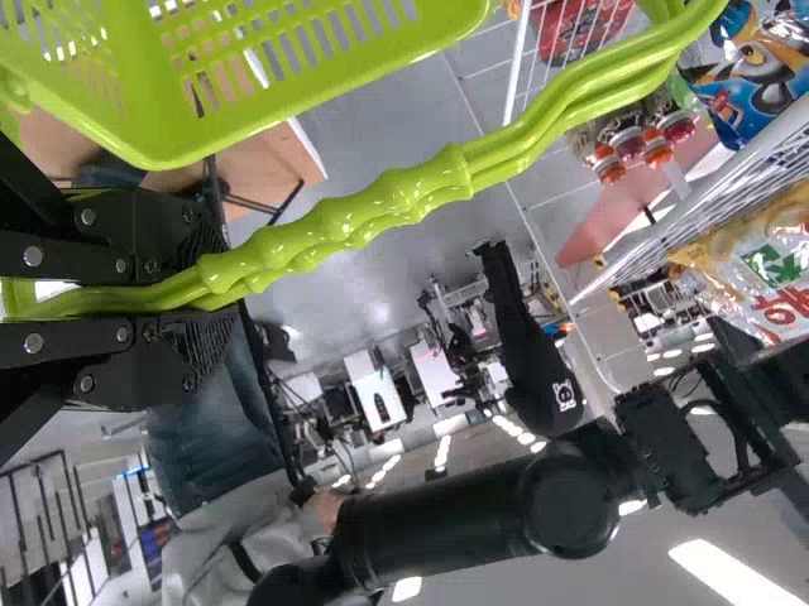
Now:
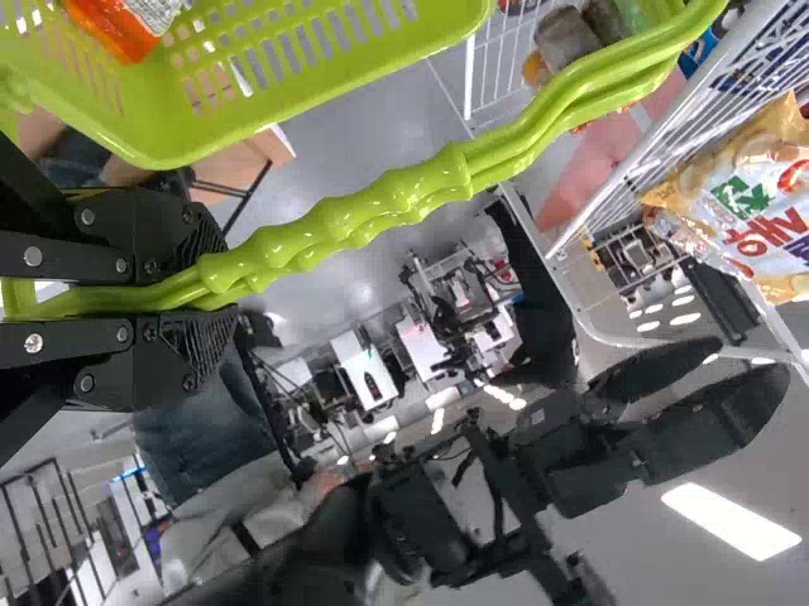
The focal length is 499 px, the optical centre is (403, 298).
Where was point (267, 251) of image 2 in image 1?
moved
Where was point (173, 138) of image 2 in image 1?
moved
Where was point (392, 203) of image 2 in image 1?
moved
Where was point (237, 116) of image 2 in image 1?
moved
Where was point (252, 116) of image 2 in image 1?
moved
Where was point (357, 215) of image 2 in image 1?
moved
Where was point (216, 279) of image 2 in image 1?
moved
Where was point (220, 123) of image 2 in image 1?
moved
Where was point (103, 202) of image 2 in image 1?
on the gripper
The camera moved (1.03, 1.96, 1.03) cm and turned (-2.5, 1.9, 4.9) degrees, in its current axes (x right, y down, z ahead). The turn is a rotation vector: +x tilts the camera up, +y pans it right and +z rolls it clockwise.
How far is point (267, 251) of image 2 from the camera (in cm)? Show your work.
Same point in image 1: it moved, so can't triangulate
Depth by eye ~ 14.5 cm
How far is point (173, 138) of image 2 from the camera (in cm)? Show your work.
Same point in image 1: it moved, so can't triangulate
Depth by eye ~ 33.2 cm
